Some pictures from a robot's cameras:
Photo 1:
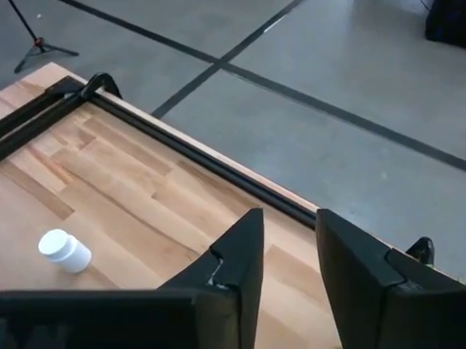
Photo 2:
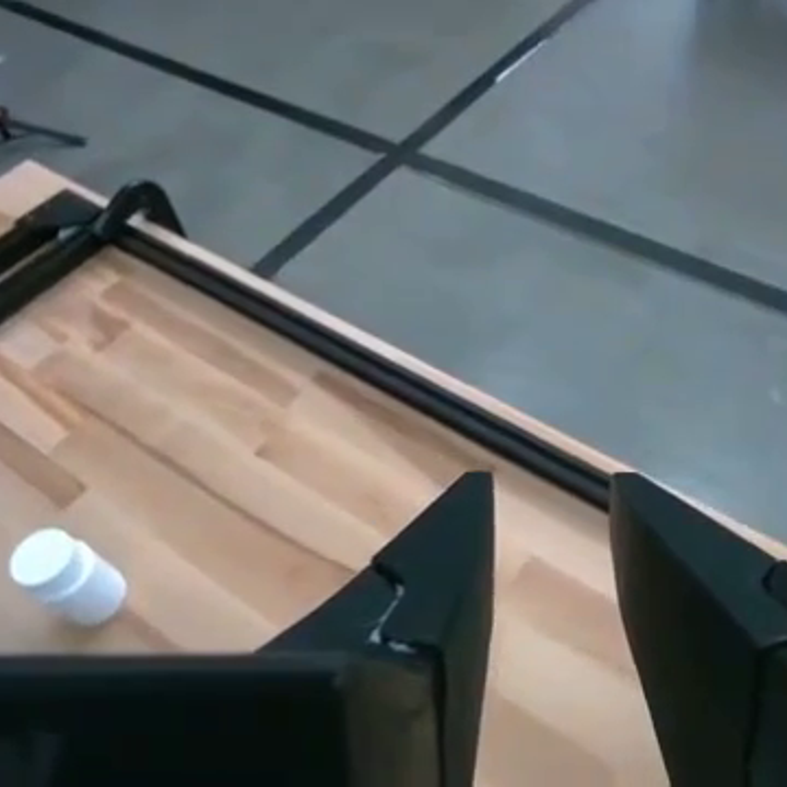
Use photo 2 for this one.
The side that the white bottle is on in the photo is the left.
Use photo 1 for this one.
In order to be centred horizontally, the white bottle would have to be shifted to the right.
